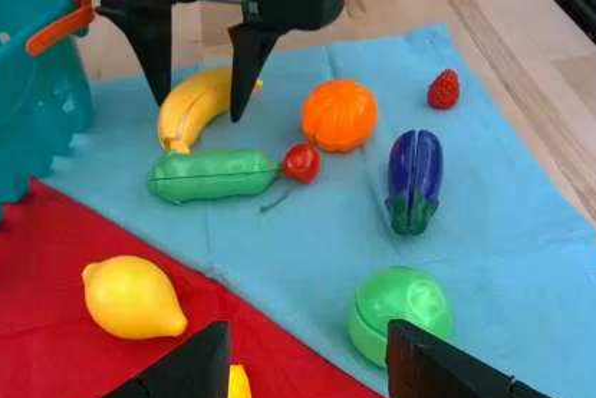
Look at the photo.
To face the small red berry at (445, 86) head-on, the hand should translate 0.119 m to the right and 0.061 m up.
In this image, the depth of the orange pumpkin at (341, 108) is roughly 0.312 m.
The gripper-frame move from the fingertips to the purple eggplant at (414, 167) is 0.078 m to the right, 0.014 m up and 0.187 m forward.
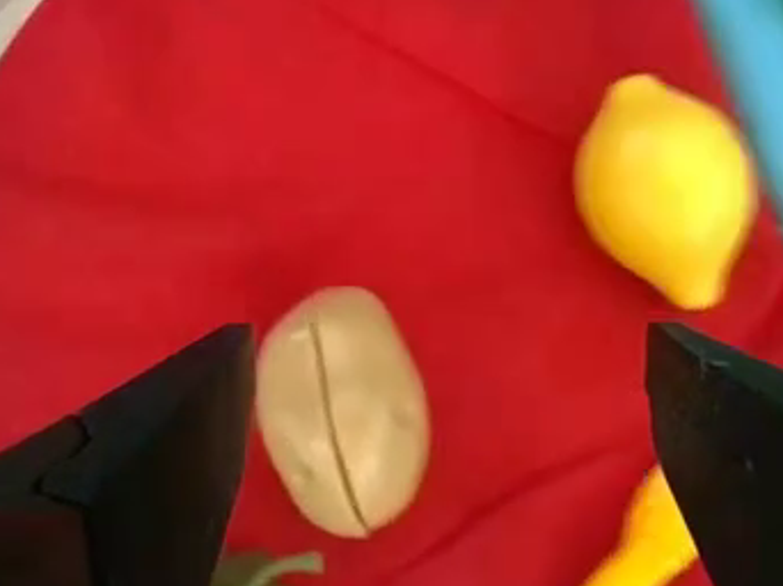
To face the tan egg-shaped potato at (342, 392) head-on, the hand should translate 0.014 m to the left and 0.032 m down.
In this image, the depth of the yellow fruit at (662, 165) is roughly 0.185 m.
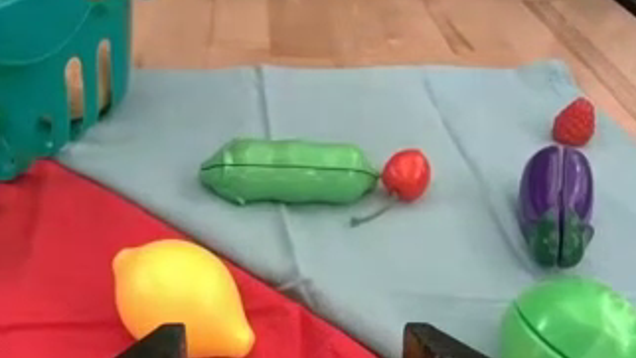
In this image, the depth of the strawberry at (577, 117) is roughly 0.368 m.
